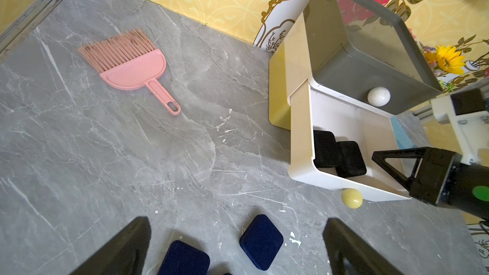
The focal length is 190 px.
Input: Is the white knob @ 378,94 left or right of the gripper, and by how much?
Output: 9.1 in right
Input: How deep is the white knob @ 378,94 relative to the fingertips, in the gripper's pointing direction?
Output: 8.6 in
